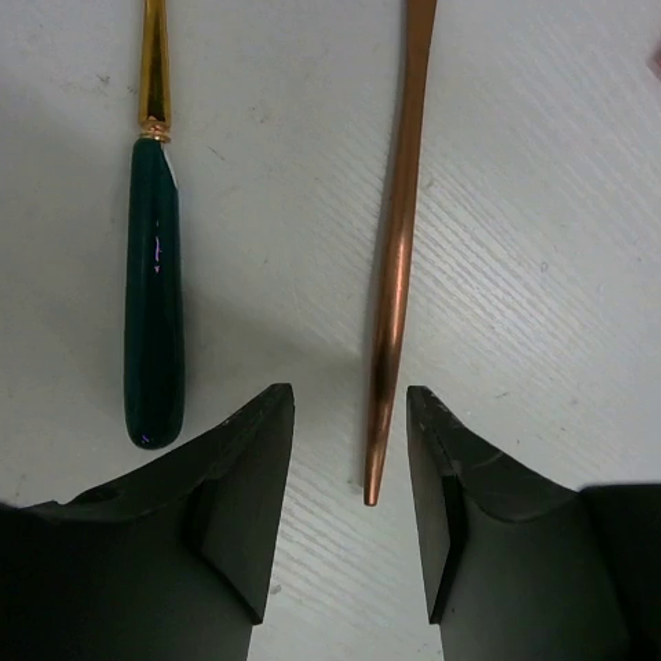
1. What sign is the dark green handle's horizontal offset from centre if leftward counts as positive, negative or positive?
Positive
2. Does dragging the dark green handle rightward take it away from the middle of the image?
No
